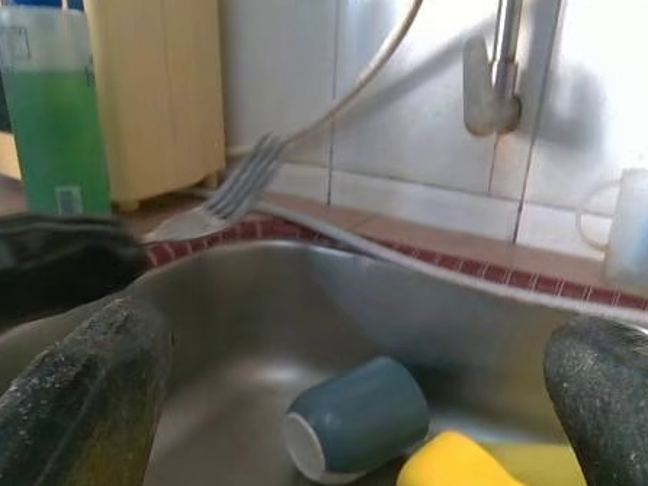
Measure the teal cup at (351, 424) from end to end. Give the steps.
Real span ≈ 11.2 cm
Opposite edges: (290, 455), (420, 390)
Apparent span = √((420 − 290)² + (455 − 390)²) = 145 px
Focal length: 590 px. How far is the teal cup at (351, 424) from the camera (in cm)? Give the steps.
Distance = focal length × real span / apparent span = 590 × 11.2 / 145 = 45.6 cm
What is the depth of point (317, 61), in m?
0.544
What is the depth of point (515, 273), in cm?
44.2
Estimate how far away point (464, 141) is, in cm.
49.8
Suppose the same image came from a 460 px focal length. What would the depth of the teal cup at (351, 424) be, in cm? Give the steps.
Distance = focal length × real span / apparent span = 460 × 11.2 / 145 = 35.5 cm
